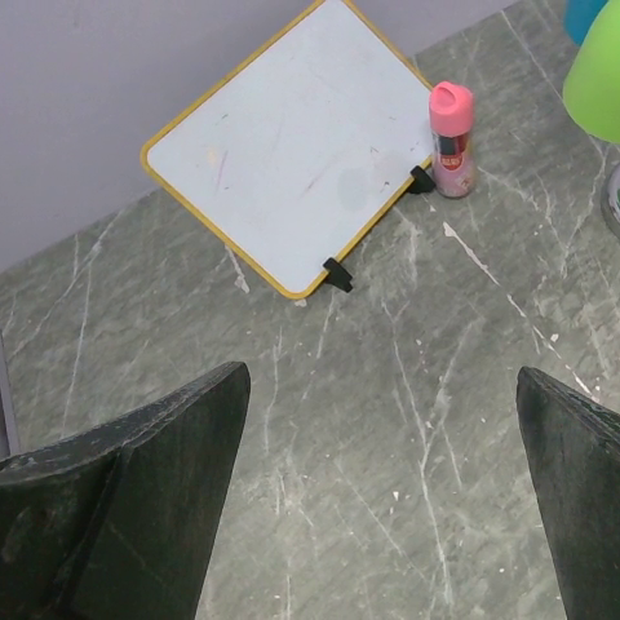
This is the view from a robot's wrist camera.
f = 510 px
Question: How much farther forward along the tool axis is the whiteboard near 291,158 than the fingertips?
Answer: Something like 37.9 centimeters.

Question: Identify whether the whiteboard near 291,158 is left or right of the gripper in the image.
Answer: Easy: left.

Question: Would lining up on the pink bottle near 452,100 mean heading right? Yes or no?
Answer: yes

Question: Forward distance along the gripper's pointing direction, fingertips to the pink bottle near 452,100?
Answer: Close to 36.7 centimeters.

